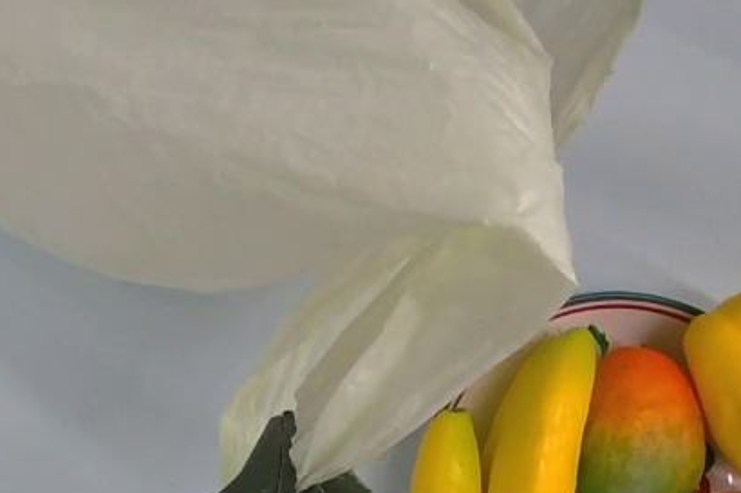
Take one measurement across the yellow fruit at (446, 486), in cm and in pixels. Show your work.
Physical size ≈ 3.0 cm
Edge pixels: (412, 486), (481, 486)
Apparent size = 481 - 412 = 69 px
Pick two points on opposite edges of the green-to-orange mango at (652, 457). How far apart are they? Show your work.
Physical size ≈ 5.7 cm
Edge pixels: (582, 449), (704, 464)
Apparent size = √((704 - 582)² + (464 - 449)²) = 123 px
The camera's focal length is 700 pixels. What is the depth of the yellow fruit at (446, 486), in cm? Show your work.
Depth = focal length · physical size / apparent size = 700 · 3.0 / 69 = 30.4 cm
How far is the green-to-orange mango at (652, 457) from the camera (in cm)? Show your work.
Depth = focal length · physical size / apparent size = 700 · 5.7 / 123 = 32.4 cm
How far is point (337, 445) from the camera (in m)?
0.12
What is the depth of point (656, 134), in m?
0.37
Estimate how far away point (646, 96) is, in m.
0.38
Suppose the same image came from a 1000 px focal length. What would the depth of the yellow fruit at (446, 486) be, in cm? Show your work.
Depth = focal length · physical size / apparent size = 1000 · 3.0 / 69 = 43.5 cm
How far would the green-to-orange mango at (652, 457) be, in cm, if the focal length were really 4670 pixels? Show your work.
Depth = focal length · physical size / apparent size = 4670 · 5.7 / 123 = 216.4 cm
